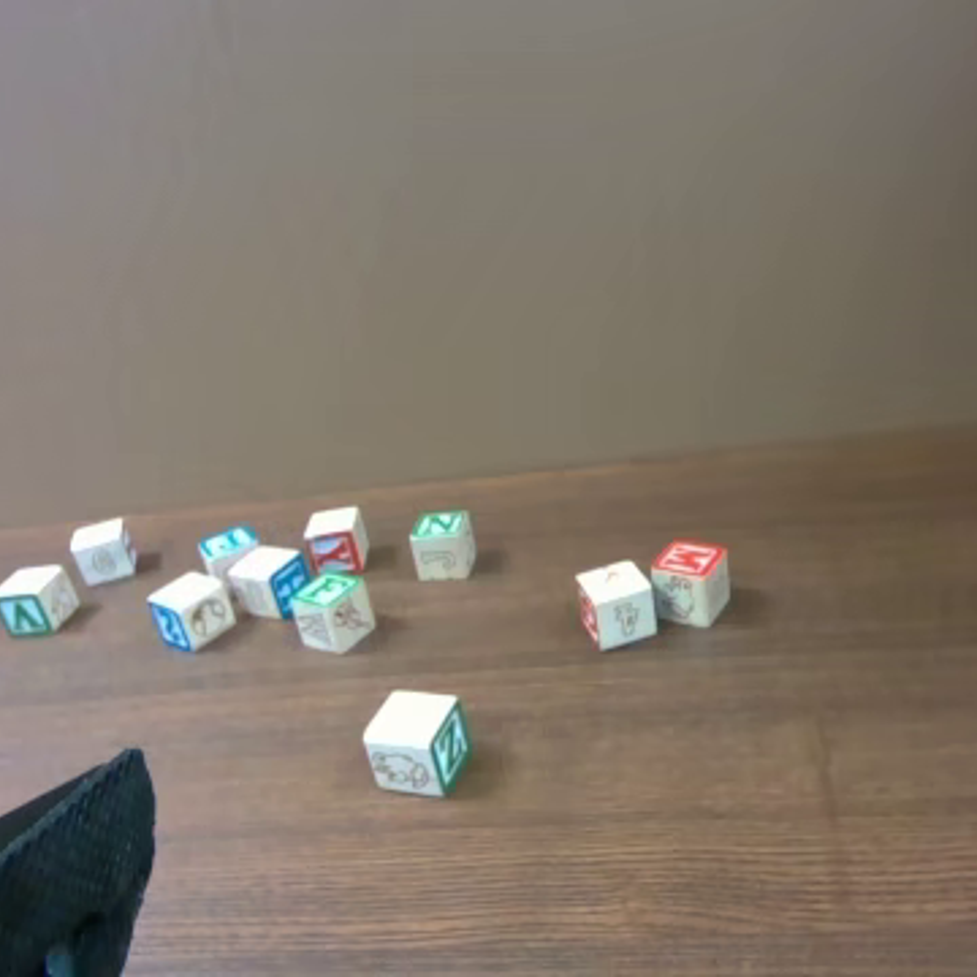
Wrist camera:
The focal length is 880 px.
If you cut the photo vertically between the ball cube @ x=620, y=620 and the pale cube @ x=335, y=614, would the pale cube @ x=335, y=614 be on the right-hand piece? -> No
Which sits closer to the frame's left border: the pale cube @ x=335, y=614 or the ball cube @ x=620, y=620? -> The pale cube
